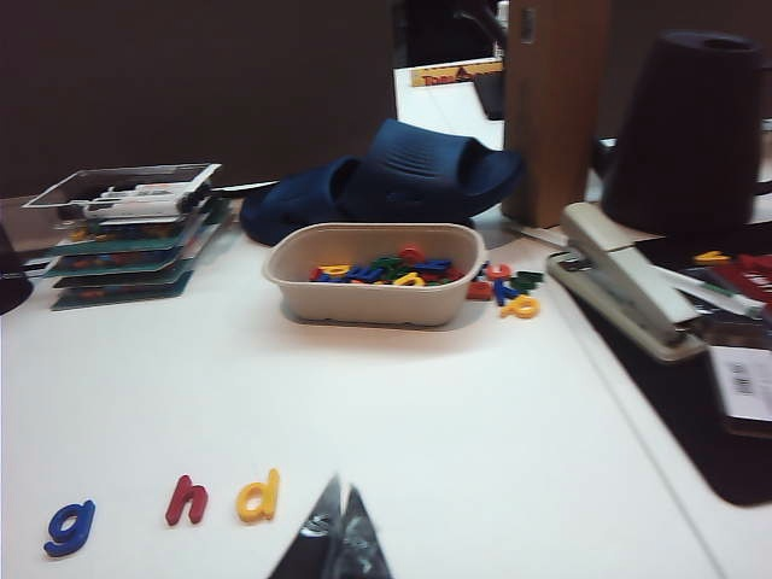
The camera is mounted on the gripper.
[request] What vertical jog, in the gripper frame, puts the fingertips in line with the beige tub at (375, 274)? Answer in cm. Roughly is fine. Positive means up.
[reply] -17
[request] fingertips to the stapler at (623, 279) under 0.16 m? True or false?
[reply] False.
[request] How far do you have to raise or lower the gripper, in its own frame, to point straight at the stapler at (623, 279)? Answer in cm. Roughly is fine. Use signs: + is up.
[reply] -13
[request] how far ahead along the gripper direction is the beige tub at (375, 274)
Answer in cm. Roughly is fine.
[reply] 38
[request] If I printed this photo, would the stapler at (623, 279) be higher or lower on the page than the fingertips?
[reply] Higher.
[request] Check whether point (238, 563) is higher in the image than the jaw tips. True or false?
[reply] False.
